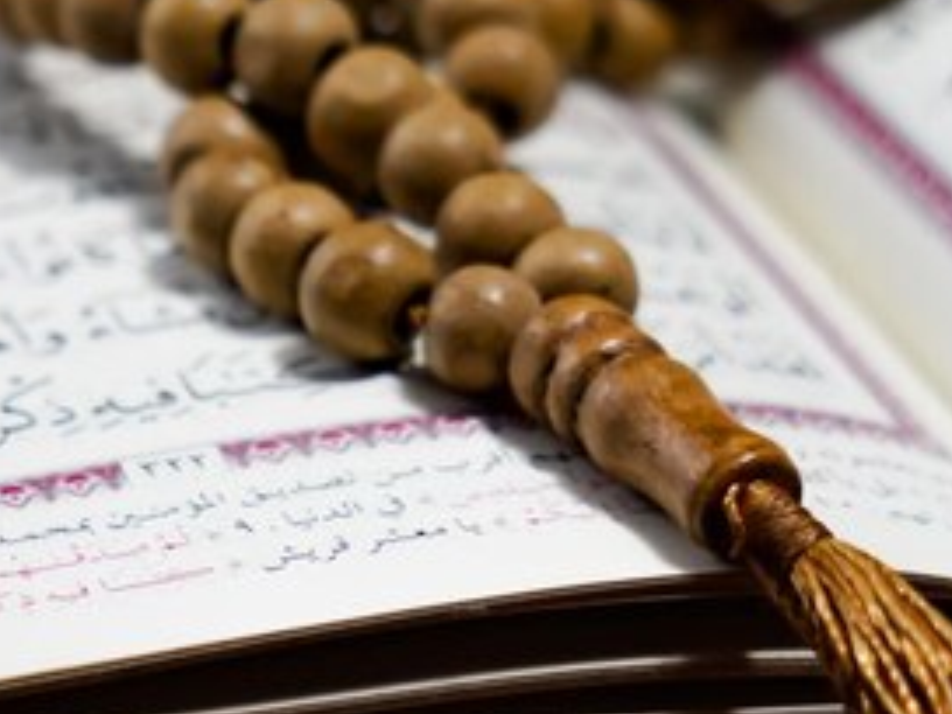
From this vantage point, how far off is the elongated wooden bead at (673,439) (millimetres)? No need to be exact. Write numbers in words.
Answer:
Three hundred four millimetres
Please estimate how far the elongated wooden bead at (673,439) lies from the surface at (509,40). Measure in millimetres. No need to be exact. Write numbers in words.
Answer:
Seventy-two millimetres
Distance of the surface at (554,705) from the lens (millimetres)? No need to be exact. Write numbers in words.
Answer:
Three hundred five millimetres
Of the surface at (509,40) and the surface at (519,561), which lies nearer to the camera?
Answer:
The surface at (519,561)
